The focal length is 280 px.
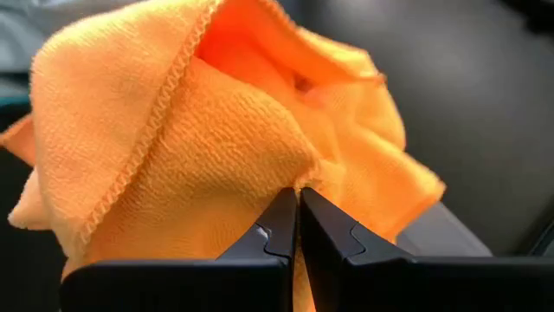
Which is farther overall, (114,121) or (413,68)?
(413,68)

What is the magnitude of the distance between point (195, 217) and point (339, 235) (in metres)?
0.063

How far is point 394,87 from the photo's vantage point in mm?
307

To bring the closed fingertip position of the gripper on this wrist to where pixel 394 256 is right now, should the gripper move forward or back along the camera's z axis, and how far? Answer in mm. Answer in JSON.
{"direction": "back", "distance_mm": 51}

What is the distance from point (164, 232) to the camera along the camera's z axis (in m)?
0.110

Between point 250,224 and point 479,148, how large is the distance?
281 millimetres

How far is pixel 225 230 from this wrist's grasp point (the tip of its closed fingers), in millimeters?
32

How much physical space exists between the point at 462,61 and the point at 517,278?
1.185 feet

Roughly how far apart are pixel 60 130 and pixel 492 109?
372 mm

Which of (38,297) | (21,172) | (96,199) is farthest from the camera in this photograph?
(21,172)

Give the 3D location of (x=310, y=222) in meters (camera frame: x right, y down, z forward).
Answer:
(0.010, 0.020, 0.085)

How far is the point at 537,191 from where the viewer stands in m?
0.271

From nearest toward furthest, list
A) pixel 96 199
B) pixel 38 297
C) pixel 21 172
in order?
pixel 96 199 < pixel 38 297 < pixel 21 172

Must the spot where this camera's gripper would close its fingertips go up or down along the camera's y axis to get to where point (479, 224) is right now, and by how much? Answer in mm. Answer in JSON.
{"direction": "down", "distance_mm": 46}

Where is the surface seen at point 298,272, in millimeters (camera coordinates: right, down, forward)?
(8, 40, 97)

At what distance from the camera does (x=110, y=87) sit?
0.105 metres

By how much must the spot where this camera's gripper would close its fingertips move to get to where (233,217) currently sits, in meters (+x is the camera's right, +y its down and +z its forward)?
(-0.027, 0.005, 0.001)

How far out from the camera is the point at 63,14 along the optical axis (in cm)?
20.4

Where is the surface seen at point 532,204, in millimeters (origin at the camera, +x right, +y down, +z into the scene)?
(247, 46, 268)

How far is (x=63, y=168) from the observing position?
10.3cm

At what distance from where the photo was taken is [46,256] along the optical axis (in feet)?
0.797

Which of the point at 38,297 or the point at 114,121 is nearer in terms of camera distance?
the point at 114,121

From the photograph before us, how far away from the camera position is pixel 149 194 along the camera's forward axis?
0.104 metres

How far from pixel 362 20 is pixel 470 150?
0.628 ft

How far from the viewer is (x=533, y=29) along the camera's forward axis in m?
0.338

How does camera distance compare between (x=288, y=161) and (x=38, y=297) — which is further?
(x=38, y=297)
